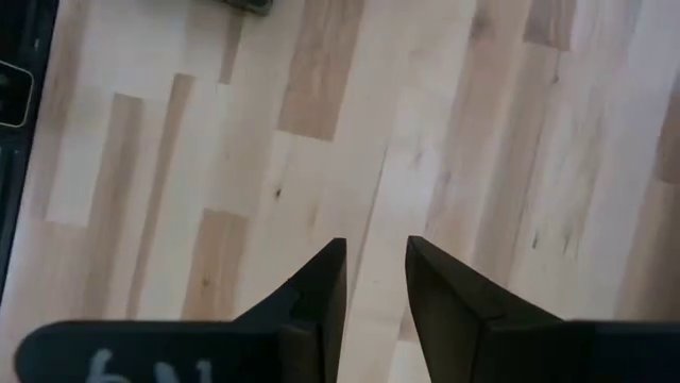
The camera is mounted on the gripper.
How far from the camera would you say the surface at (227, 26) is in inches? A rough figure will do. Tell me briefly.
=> About 11 inches.
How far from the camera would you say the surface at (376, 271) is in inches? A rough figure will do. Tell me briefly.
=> About 11 inches.
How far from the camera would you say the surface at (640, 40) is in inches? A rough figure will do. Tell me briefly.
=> About 11 inches.
